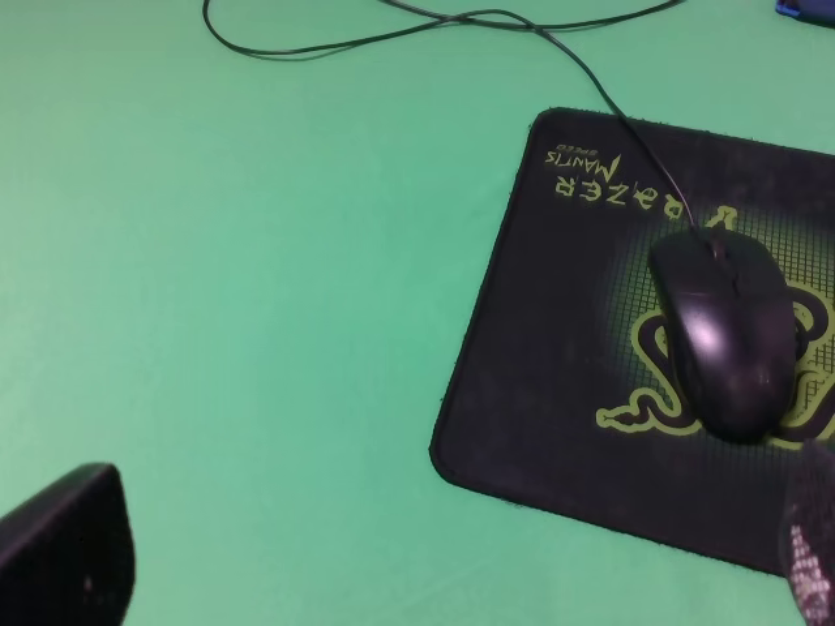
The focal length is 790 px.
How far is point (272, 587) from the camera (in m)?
0.342
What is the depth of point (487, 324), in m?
0.406
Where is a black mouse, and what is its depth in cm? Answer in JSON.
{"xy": [720, 283], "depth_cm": 37.4}
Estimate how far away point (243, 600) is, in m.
0.340
